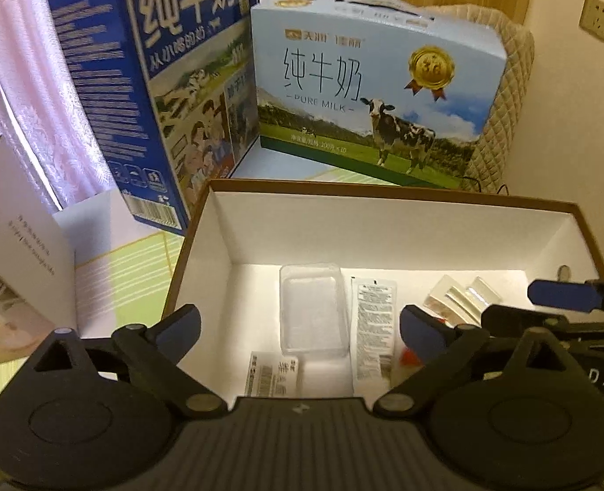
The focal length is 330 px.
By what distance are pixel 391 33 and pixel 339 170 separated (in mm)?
193

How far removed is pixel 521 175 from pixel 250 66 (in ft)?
2.467

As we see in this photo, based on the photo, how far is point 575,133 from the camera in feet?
1.730

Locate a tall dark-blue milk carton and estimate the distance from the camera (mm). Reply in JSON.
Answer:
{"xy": [155, 94], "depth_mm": 220}

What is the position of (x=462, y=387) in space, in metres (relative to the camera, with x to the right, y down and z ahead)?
(0.035, 0.032, 0.062)

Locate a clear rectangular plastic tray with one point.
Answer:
(314, 309)

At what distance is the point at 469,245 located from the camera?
0.942 feet

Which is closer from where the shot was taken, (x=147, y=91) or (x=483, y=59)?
(x=147, y=91)

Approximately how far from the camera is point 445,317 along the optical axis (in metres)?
0.285

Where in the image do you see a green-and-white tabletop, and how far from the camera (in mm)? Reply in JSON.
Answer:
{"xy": [142, 257], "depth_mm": 335}

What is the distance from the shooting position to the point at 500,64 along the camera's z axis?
23.4 cm

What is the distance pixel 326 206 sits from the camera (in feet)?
0.836

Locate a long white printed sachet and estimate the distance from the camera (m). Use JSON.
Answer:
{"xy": [374, 328], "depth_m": 0.281}

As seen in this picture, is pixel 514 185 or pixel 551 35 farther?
pixel 514 185

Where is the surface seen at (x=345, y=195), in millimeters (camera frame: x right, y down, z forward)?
(33, -38, 244)

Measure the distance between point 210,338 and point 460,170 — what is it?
0.320 metres

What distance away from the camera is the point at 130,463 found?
0.041m

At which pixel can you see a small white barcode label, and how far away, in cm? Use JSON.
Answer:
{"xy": [272, 375], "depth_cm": 24.2}

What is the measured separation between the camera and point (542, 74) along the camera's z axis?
0.540 m

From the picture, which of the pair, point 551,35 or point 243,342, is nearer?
point 243,342

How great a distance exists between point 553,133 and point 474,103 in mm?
545

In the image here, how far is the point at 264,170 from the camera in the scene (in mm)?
418

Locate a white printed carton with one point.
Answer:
(14, 266)
